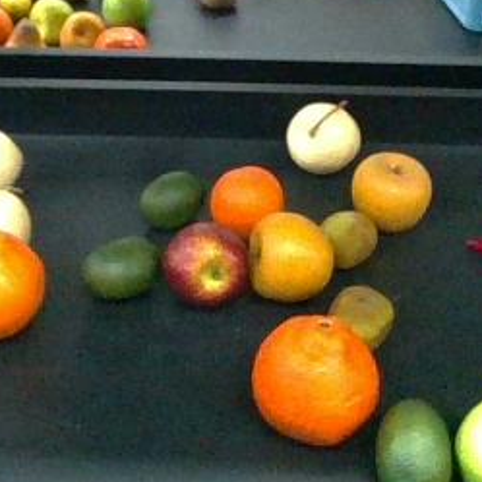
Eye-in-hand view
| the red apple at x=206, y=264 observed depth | 69 centimetres |
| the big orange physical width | 9 centimetres |
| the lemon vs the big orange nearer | the big orange |
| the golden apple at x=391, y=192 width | 9 centimetres |
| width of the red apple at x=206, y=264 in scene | 8 centimetres |
